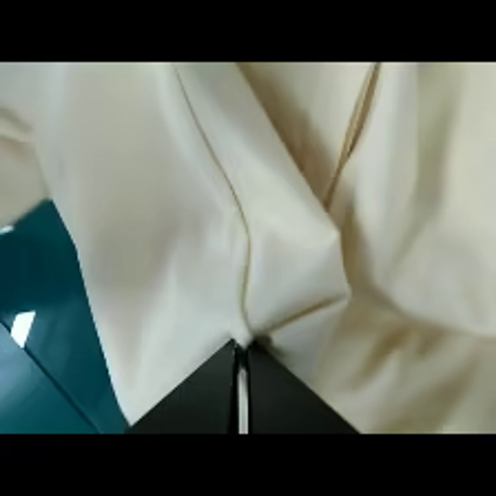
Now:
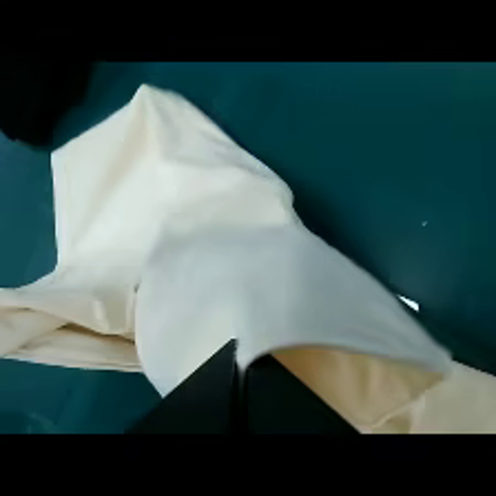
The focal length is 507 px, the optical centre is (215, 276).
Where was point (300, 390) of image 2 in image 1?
on the gripper
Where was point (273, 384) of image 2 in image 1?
on the gripper
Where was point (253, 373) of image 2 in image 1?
on the gripper
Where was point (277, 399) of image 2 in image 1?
on the gripper
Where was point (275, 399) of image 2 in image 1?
on the gripper
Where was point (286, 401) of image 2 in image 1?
on the gripper
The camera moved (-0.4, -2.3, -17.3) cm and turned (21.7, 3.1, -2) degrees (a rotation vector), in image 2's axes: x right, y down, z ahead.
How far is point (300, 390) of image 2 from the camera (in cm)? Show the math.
Same point in image 1: it moves with the camera, so can't triangulate
Depth ≈ 12.3 cm
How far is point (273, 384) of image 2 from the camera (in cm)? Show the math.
Same point in image 1: it moves with the camera, so can't triangulate
Depth ≈ 12.8 cm
